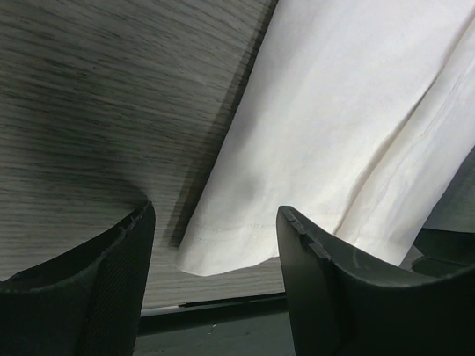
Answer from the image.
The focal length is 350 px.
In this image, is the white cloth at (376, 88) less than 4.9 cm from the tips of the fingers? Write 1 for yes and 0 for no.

0

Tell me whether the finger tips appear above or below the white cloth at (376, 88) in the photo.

below

